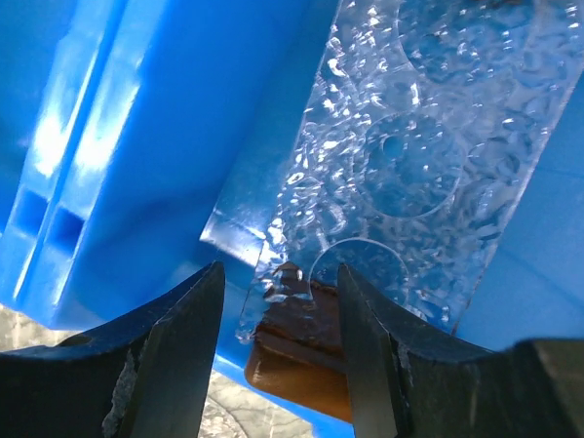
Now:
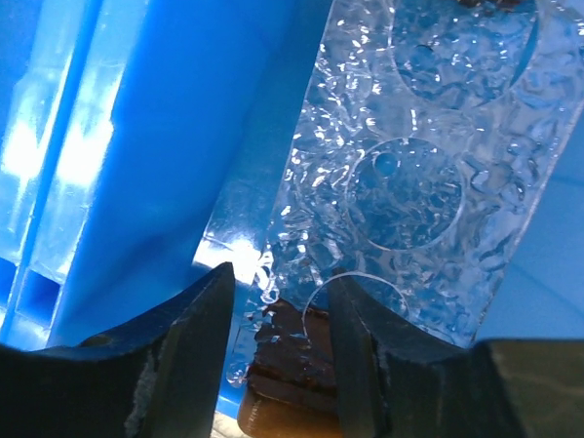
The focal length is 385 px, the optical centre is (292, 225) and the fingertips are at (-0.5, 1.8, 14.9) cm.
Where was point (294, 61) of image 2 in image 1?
[306, 51]
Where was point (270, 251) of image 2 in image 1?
[279, 217]
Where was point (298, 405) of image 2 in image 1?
[302, 360]
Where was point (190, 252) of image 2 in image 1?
[199, 224]
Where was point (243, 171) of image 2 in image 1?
[252, 152]
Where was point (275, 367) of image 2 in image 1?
[281, 326]
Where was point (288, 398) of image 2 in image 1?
[292, 353]
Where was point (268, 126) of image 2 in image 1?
[278, 110]
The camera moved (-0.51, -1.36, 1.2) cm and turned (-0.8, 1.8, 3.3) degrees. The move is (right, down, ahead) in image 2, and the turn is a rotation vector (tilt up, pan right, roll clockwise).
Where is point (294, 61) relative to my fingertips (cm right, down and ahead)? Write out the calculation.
Match in image 1: (306, 51)
Lens distortion: small
Without the rotation = (306, 51) rotated by (0.8, -1.8, -3.3) degrees = (284, 44)
Disparity in y = 44 - 61 = -17 px
Pixels from centre = 44 - 225 = -181 px
Depth = (focal length · move down - pixels from centre · move ahead) / disparity = (385 · (-1.36) - (-181) · 1.2) / (-17) = (-523.6 - (-217.2)) / (-17) = -306.4 / (-17) = 18.0 cm
Right of the camera = (x - centre x) · depth / focal length = (294 - 292) · 18.0 / 385 = 0.1 cm
Down from the camera = (y - centre y) · depth / focal length = (61 - 225) · 18.0 / 385 = -7.7 cm
Offset = (right, down, depth) - fingertips = (0.1, -7.7, 18.0) - (-0.5, 1.8, 14.9) = (0.6, -9.5, 3.1) cm
Between the fingers? no
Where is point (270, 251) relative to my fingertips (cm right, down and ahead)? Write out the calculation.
Match in image 1: (279, 217)
Lens distortion: small
Without the rotation = (279, 217) rotated by (0.8, -1.8, -3.3) degrees = (266, 213)
Disparity in y = 213 - 251 = -38 px
Pixels from centre = 213 - 225 = -12 px
Depth = (focal length · move down - pixels from centre · move ahead) / disparity = (385 · (-1.36) - (-12) · 1.2) / (-38) = (-523.6 - (-14.4)) / (-38) = -509.2 / (-38) = 13.4 cm
Right of the camera = (x - centre x) · depth / focal length = (270 - 292) · 13.4 / 385 = -0.8 cm
Down from the camera = (y - centre y) · depth / focal length = (251 - 225) · 13.4 / 385 = 0.9 cm
Offset = (right, down, depth) - fingertips = (-0.8, 0.9, 13.4) - (-0.5, 1.8, 14.9) = (-0.3, -0.9, -1.5) cm
Between the fingers? maybe
